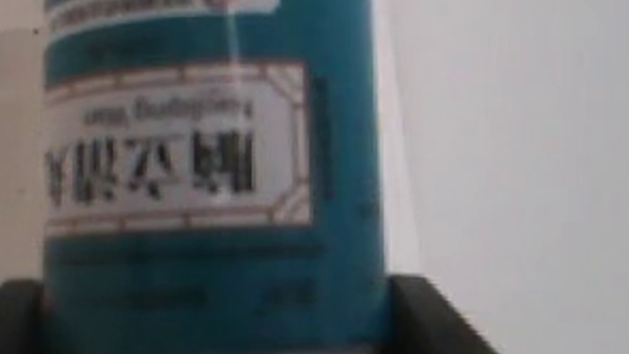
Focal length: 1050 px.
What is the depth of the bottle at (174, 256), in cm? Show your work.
True span ≈ 3.5 cm
Endpoints: (45, 256), (382, 256)
Span in pixels = 382 - 45 = 337 px
Distance from the camera = focal length · true span / span in pixels = 1050 · 3.5 / 337 = 10.9 cm
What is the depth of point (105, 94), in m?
0.105
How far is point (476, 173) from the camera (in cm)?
42.6
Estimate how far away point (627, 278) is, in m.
0.408
